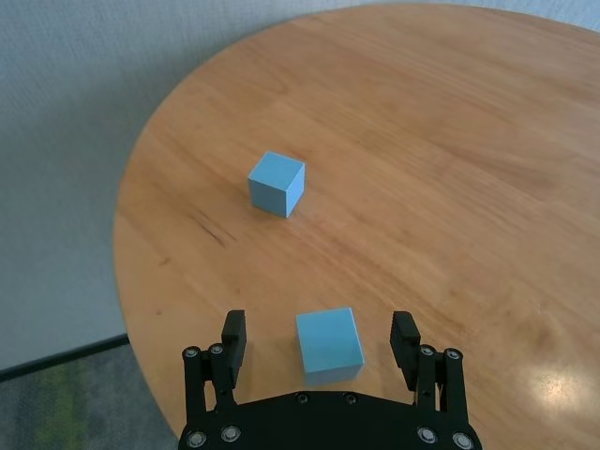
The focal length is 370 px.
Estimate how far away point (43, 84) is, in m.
0.431
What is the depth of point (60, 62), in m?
0.418
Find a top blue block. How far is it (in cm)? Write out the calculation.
Position in the image: (276, 171)
Endpoints: (257, 164), (294, 177)
Apparent span = sqrt((294 - 257)^2 + (177 - 164)^2) = 39 px
Physical span ≈ 2.9 cm
Distance from the camera = focal length * physical span / apparent span = 370 * 2.9 / 39 = 27.5 cm
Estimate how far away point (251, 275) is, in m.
0.242
